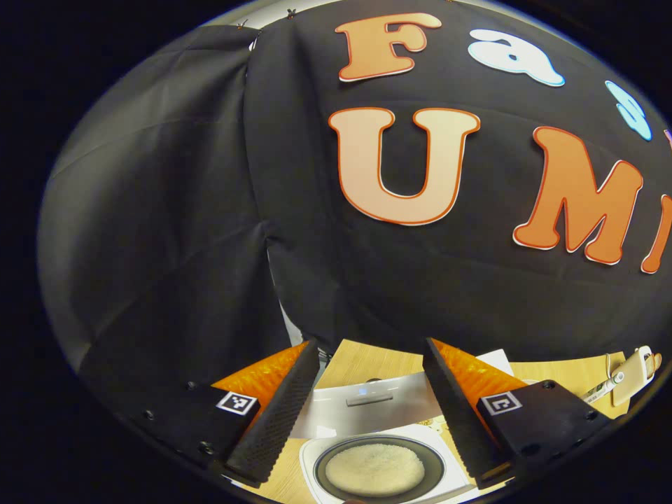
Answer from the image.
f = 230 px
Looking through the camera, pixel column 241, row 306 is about 65.2 centimetres away.
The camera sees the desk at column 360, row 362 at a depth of 52.2 centimetres.
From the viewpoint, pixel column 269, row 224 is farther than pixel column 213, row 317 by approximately 13.4 centimetres.
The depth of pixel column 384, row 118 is 36.5 centimetres.
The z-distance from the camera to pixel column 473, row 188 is 34.0 centimetres.
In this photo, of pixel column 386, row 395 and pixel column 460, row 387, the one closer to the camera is pixel column 460, row 387.
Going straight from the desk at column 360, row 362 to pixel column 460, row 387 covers 51.9 centimetres.
